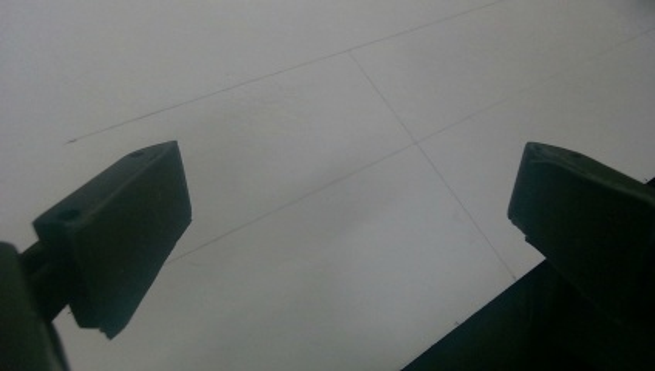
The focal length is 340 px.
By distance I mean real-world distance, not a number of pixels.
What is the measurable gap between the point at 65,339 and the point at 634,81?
45.7cm

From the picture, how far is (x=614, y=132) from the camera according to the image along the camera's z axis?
0.273 meters

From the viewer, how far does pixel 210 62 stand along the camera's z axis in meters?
0.234

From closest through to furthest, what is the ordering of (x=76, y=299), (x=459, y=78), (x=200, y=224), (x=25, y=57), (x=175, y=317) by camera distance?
(x=76, y=299), (x=175, y=317), (x=200, y=224), (x=25, y=57), (x=459, y=78)

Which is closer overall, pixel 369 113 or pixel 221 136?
pixel 221 136

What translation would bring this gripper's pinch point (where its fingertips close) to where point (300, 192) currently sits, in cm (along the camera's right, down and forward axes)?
(-2.1, 0.9, 9.7)

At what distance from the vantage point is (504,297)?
19.9 centimetres

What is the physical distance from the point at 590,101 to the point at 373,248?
0.241 m

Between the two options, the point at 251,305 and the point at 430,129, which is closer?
the point at 251,305

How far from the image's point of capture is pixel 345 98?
24.1 cm

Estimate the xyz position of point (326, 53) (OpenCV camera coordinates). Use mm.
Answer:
(-1, -101, 256)

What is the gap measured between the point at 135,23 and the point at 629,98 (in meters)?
0.408

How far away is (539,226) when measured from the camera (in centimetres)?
8.1

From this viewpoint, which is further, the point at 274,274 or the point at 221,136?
the point at 221,136

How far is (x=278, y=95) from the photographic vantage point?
0.763 ft

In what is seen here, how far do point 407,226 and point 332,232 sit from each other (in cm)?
4.7

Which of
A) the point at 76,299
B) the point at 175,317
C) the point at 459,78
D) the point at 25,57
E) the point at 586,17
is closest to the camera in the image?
the point at 76,299

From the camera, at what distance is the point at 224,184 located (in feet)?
0.651

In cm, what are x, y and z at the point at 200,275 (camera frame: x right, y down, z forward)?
(-6.7, 4.7, 17.5)

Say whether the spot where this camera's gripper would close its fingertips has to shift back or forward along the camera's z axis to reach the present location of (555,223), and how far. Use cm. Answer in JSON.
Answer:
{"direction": "back", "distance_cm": 3.2}

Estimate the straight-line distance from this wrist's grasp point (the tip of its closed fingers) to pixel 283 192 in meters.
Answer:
0.101

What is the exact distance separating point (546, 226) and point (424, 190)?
142 mm

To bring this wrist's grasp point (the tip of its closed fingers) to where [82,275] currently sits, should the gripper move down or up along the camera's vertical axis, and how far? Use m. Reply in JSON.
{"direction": "down", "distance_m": 0.020}

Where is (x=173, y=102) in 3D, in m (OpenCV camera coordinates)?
(-0.099, -0.054, 0.216)

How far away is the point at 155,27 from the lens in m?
0.239

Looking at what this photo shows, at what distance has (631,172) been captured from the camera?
0.257 m

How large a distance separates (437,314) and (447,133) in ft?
0.412
